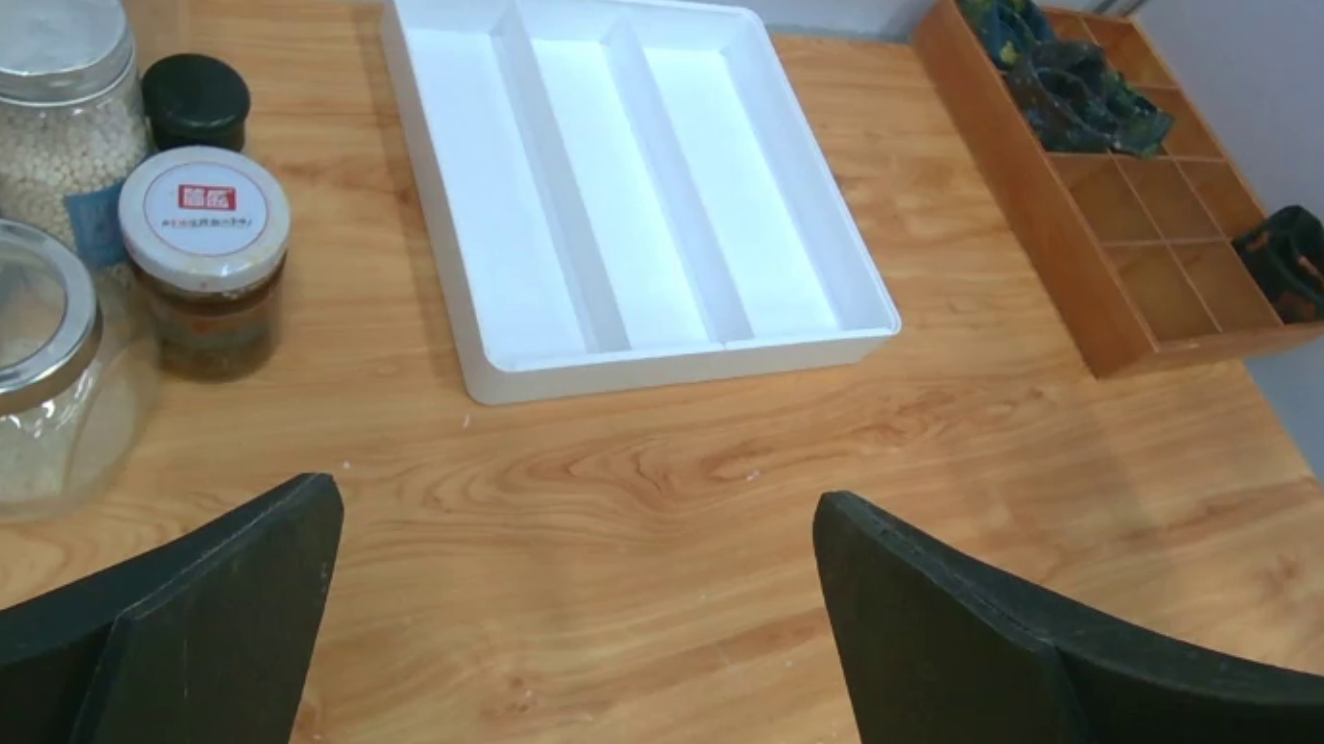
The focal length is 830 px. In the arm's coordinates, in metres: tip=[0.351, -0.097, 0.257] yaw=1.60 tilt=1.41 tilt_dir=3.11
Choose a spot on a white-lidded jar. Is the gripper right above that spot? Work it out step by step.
White-lidded jar: at (31, 43)
Where the gripper would land: (389, 708)
Offset right in the picture ≈ -0.155 m
Offset up in the picture ≈ 0.165 m
Picture right, in the arm's axes = (cos(yaw), sin(yaw)) = (cos(1.60), sin(1.60)) = (-0.029, 1.000)
Picture up, in the arm's axes = (-sin(yaw), cos(yaw)) = (-1.000, -0.029)
Move = offset right × picture right + offset up × picture up = -0.155 × (-0.029, 1.000) + 0.165 × (-1.000, -0.029) = (-0.161, -0.160) m
New position = tip + move = (0.351, -0.097) + (-0.161, -0.160) = (0.190, -0.257) m
Length of the move = √((-0.161)² + (-0.160)²) = 0.227 m
Lined up (within 0.02 m)? 0.227 ≥ 0.02, so no
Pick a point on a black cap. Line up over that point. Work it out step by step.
Black cap: at (196, 95)
Where the gripper would land: (389, 708)
Offset right in the picture ≈ -0.117 m
Offset up in the picture ≈ 0.205 m
Picture right, in the arm's axes = (cos(yaw), sin(yaw)) = (cos(1.60), sin(1.60)) = (-0.029, 1.000)
Picture up, in the arm's axes = (-sin(yaw), cos(yaw)) = (-1.000, -0.029)
Move = offset right × picture right + offset up × picture up = -0.117 × (-0.029, 1.000) + 0.205 × (-1.000, -0.029) = (-0.202, -0.123) m
New position = tip + move = (0.351, -0.097) + (-0.202, -0.123) = (0.149, -0.220) m
Length of the move = √((-0.202)² + (-0.123)²) = 0.237 m
Lined up already (within 0.02 m)? 0.237 ≥ 0.02, so no
